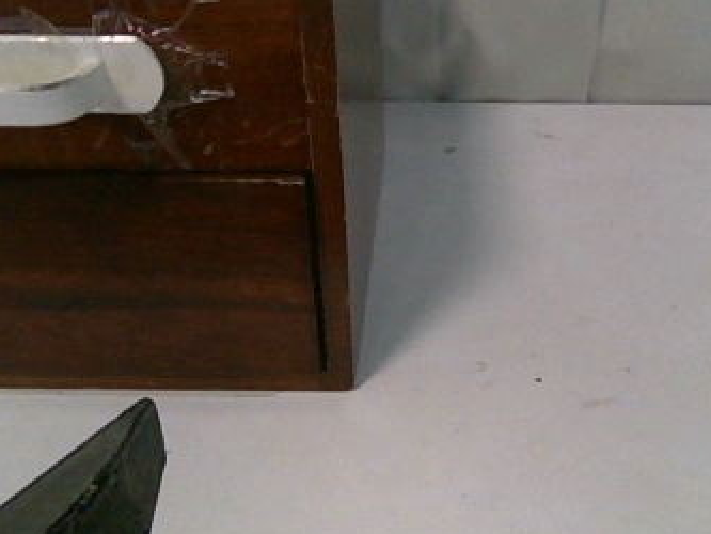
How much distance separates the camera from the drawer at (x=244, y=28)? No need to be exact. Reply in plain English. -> The drawer at (x=244, y=28) sits about 12 inches away.
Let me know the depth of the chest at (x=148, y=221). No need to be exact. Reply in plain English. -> Approximately 14 inches.
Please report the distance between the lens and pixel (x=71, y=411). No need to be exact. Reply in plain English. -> Its depth is about 16 inches.
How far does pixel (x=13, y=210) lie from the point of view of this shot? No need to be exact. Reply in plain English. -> The depth is 14 inches.
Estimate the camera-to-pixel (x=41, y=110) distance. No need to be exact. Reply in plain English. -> Looks like 12 inches.
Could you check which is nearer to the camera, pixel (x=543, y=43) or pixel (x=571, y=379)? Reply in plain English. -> Closer: pixel (x=571, y=379)
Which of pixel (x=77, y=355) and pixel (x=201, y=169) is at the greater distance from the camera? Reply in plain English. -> That would be pixel (x=77, y=355).
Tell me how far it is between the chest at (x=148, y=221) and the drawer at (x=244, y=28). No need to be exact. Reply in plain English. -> Approximately 4 inches.
